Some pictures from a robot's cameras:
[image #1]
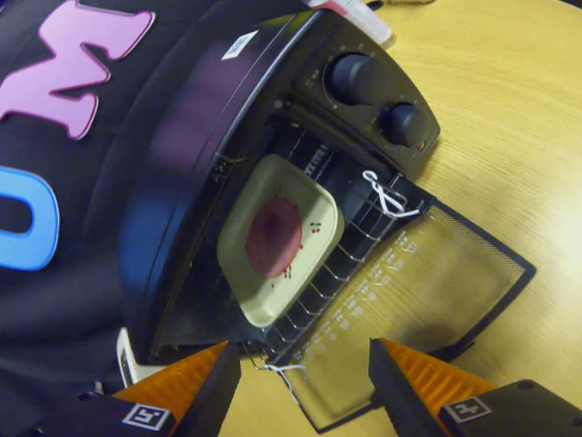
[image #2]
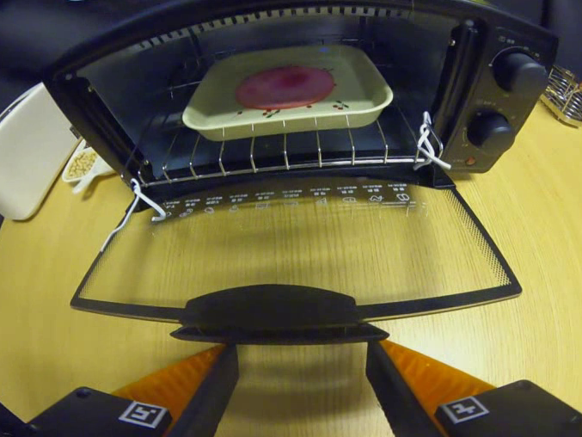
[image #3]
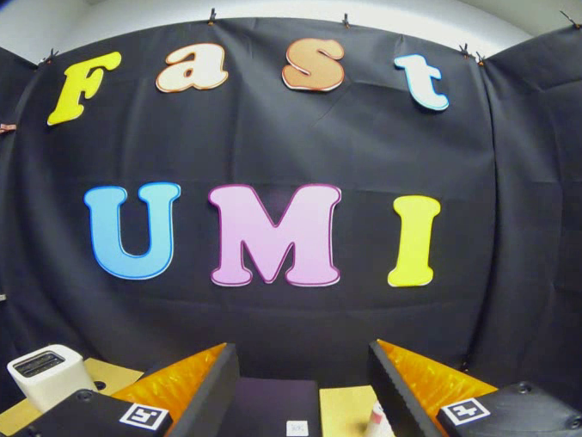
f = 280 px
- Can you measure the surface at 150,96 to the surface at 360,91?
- 66.0 centimetres
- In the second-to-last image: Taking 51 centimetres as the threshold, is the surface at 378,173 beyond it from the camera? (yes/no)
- no
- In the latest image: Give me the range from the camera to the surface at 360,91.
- 77.9 centimetres
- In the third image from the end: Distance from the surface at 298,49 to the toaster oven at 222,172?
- 8.7 centimetres
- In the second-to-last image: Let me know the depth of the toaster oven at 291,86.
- 19.8 centimetres
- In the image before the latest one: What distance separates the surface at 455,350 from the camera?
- 15.7 centimetres
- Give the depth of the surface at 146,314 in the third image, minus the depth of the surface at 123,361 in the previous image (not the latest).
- 54.8 centimetres
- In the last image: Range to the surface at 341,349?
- 77.0 centimetres
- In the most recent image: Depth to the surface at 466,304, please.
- 79.6 centimetres
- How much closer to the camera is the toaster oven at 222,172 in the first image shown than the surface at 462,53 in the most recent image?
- 65.4 centimetres
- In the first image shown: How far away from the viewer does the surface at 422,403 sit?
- 7.1 centimetres
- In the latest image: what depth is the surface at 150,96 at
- 74.1 centimetres
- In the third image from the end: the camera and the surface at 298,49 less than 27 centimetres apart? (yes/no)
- yes
